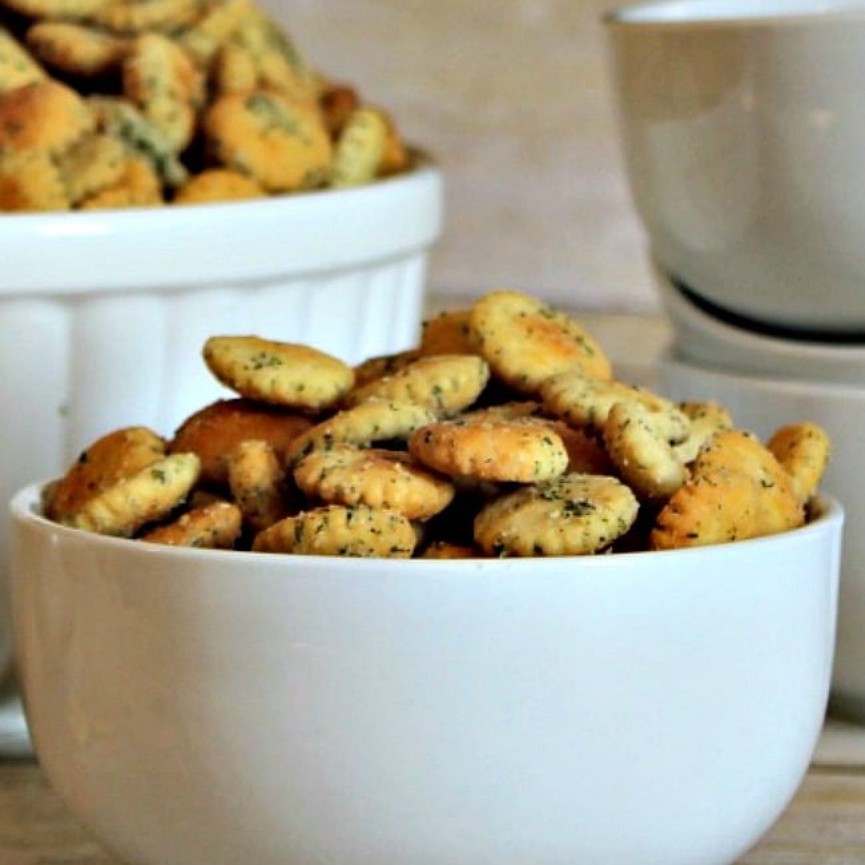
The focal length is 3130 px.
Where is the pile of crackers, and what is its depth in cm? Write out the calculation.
Position in the image: (443, 454)
Edge pixels: (49, 490), (824, 448)
Span in pixels = √((824 − 49)² + (490 − 448)²) = 776 px
Real span ≈ 9.9 cm
Depth = focal length × real span ÷ span in pixels = 3130 × 9.9 ÷ 776 = 39.9 cm
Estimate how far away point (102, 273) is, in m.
0.48
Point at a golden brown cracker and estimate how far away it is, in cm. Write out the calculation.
Position in the image: (341, 533)
Edge pixels: (256, 535), (414, 532)
Span in pixels = √((414 − 256)² + (535 − 532)²) = 158 px
Real span ≈ 1.9 cm
Depth = focal length × real span ÷ span in pixels = 3130 × 1.9 ÷ 158 = 37.6 cm
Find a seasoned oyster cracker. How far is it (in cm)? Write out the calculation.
Position in the image: (557, 518)
Edge pixels: (474, 531), (637, 504)
Span in pixels = √((637 − 474)² + (531 − 504)²) = 165 px
Real span ≈ 2.0 cm
Depth = focal length × real span ÷ span in pixels = 3130 × 2.0 ÷ 165 = 37.9 cm
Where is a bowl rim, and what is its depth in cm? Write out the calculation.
Position in the image: (407, 565)
Edge pixels: (14, 529), (831, 529)
Span in pixels = 831 − 14 = 817 px
Real span ≈ 9.8 cm
Depth = focal length × real span ÷ span in pixels = 3130 × 9.8 ÷ 817 = 37.5 cm
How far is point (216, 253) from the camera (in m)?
0.49
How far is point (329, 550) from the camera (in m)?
0.38
